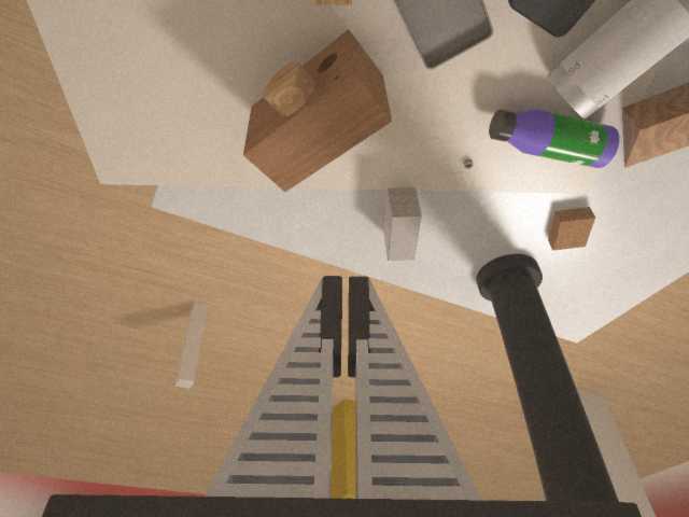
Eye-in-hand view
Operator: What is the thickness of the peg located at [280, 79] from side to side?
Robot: 41 mm
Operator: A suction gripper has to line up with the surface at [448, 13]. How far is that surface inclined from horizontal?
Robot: 0°
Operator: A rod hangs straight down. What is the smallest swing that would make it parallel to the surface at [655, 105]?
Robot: 0°
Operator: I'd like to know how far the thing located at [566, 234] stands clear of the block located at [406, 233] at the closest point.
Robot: 183 mm
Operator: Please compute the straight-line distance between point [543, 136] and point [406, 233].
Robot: 175 mm
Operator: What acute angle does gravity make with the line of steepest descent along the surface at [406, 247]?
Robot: 90°
